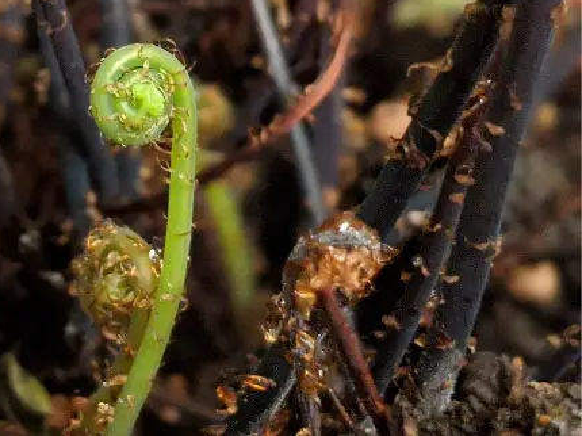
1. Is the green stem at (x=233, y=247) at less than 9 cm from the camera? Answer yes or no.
no
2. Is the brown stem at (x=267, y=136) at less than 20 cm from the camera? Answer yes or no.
yes
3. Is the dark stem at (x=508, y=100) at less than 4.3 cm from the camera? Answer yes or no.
no
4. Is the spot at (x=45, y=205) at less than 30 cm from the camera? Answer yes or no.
yes
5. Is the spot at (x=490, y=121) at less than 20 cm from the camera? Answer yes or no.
yes
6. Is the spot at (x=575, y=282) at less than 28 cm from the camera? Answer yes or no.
yes
